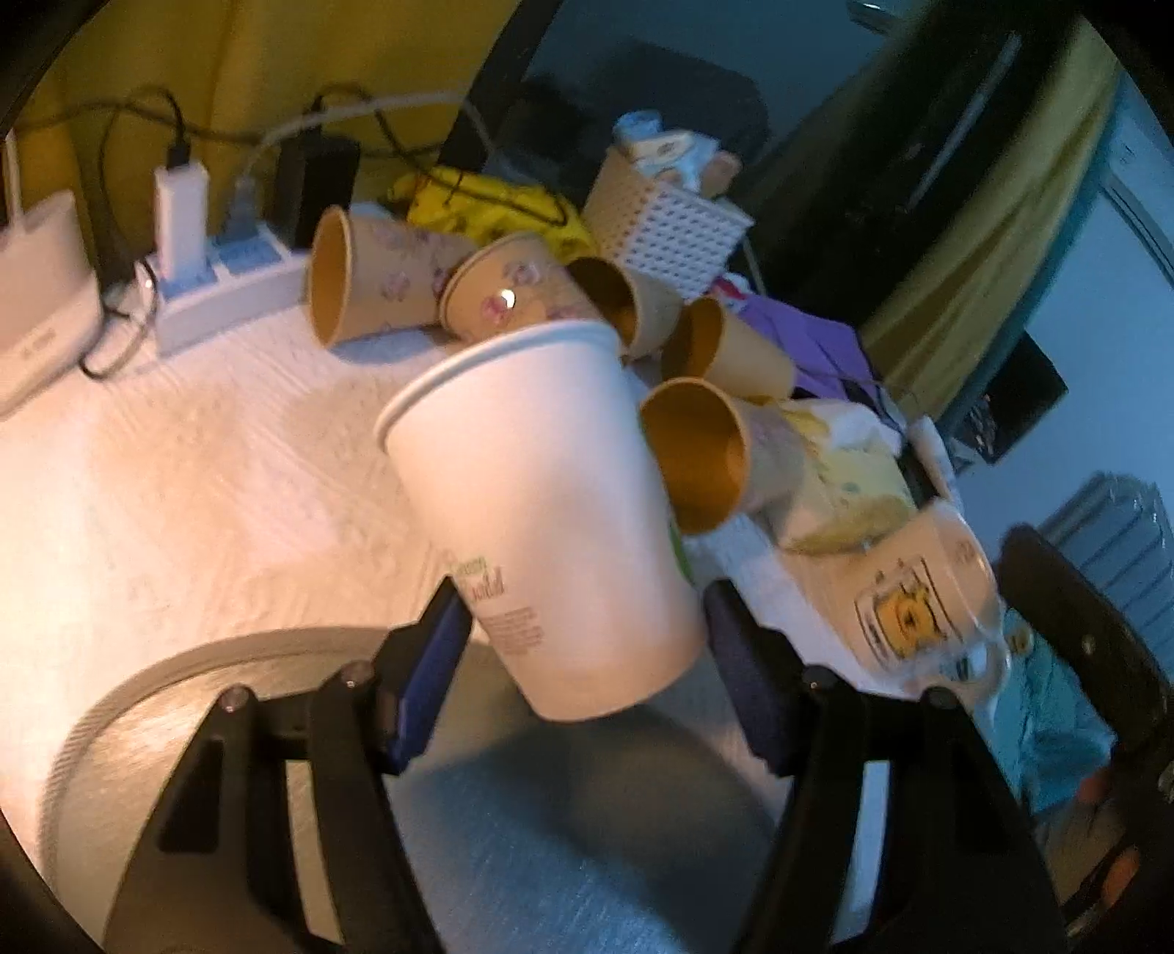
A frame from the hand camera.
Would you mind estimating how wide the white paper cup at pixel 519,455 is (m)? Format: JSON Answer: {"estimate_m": 0.053}
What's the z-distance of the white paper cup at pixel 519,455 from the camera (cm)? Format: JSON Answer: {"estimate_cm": 8.8}
